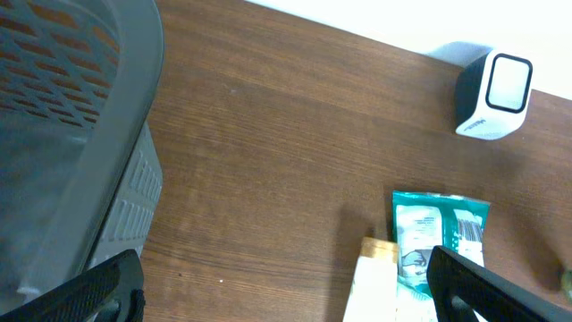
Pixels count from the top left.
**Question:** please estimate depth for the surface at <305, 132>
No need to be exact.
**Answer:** The camera is separated from the surface at <305, 132> by 45 cm.

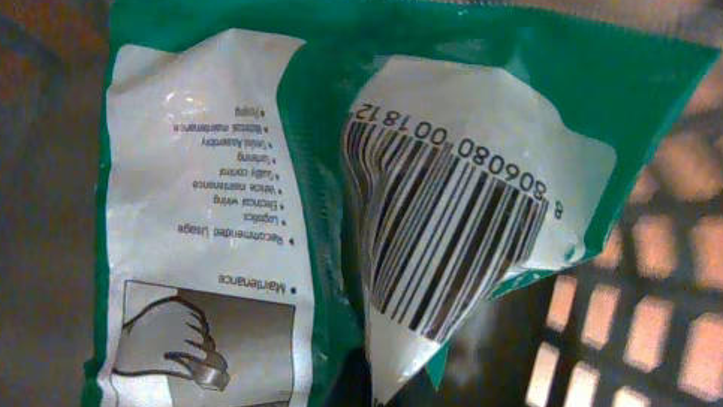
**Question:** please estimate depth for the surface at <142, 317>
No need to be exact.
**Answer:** The camera is separated from the surface at <142, 317> by 15 cm.

